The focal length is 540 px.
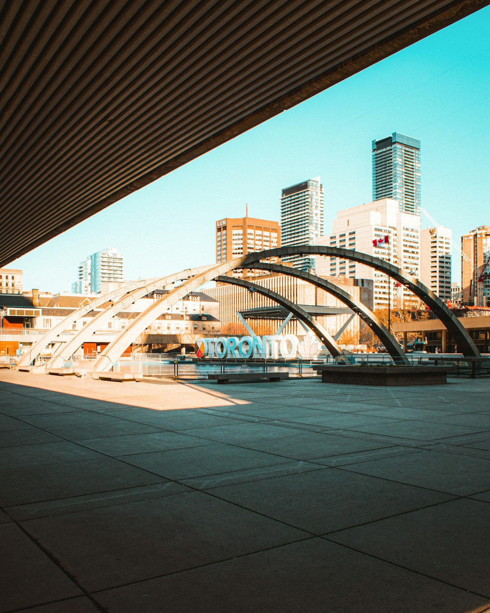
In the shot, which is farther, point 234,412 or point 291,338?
point 291,338

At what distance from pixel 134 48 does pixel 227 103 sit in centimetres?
280

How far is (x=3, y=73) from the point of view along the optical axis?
11.9 meters

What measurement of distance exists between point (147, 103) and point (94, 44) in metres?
2.37

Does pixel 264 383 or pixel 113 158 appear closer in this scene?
pixel 113 158

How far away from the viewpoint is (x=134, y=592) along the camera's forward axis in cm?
396

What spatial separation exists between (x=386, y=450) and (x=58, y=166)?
13.7 meters

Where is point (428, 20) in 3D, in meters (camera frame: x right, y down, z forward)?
(3.22, -5.03, 9.48)

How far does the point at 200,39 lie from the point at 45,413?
10.1 meters

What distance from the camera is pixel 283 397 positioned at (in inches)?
740

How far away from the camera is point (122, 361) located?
50625 mm

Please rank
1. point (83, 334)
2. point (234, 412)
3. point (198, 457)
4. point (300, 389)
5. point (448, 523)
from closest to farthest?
point (448, 523) < point (198, 457) < point (234, 412) < point (300, 389) < point (83, 334)

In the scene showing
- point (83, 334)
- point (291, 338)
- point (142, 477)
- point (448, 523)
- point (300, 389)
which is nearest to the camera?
point (448, 523)

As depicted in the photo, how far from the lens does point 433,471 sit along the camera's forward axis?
301 inches

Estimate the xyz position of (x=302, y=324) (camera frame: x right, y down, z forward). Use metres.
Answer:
(6.66, 2.12, 62.16)

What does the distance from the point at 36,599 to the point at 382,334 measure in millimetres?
47319

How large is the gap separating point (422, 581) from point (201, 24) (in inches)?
364

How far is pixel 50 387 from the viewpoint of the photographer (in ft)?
79.8

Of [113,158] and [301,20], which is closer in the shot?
[301,20]

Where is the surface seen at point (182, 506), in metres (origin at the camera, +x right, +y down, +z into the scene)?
(-0.70, 2.23, 6.01)

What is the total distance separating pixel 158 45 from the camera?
1052 cm

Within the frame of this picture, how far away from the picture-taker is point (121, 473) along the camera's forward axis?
7578 mm

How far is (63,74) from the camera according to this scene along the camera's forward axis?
38.7 feet
